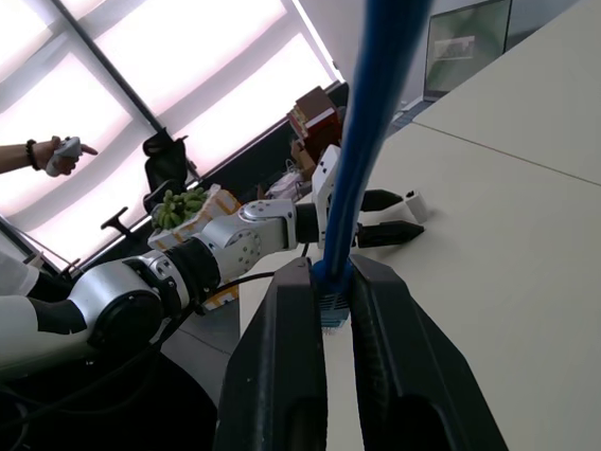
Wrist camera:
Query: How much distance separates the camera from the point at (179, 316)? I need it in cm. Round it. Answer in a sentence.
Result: The distance between the camera and the point at (179, 316) comes out to 40 cm.
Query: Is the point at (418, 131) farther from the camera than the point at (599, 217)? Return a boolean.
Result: true
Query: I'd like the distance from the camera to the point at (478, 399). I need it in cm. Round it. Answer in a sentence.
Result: Looking through the camera, the point at (478, 399) is about 6 cm away.
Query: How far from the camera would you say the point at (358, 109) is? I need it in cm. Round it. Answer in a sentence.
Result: The camera sees the point at (358, 109) at a depth of 6 cm.
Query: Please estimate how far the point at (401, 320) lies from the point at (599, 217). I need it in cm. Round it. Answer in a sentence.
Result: The estimated distance from the point at (599, 217) to the point at (401, 320) is 36 cm.
